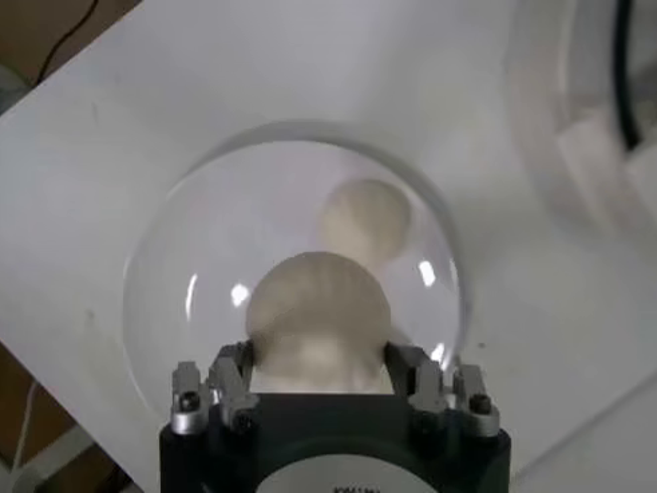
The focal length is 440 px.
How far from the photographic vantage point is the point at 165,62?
37.6 cm

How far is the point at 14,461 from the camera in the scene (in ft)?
3.830

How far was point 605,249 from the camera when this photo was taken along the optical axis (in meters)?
0.466

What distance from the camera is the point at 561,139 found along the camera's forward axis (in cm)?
29.7

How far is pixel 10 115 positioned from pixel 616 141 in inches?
18.50

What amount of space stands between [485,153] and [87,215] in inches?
14.91

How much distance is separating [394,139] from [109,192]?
0.268 m

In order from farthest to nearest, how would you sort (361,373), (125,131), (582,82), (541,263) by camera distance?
(541,263) → (125,131) → (582,82) → (361,373)

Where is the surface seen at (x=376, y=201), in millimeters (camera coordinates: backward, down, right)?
(-381, -38, 41)

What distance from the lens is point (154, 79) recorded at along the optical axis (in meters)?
0.377

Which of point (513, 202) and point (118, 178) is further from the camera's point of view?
point (513, 202)

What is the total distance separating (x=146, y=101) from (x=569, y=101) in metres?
0.340

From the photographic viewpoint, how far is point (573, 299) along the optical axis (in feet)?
1.544

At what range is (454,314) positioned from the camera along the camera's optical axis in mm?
433

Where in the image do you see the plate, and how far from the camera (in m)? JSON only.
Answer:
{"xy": [167, 290], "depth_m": 0.405}

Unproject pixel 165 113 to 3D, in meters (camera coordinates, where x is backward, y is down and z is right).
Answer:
(-0.383, -0.119, -0.147)

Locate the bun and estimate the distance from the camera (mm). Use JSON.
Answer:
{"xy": [316, 320], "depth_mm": 218}

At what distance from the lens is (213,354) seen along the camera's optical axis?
42.5 centimetres

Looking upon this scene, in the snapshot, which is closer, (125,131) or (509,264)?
(125,131)
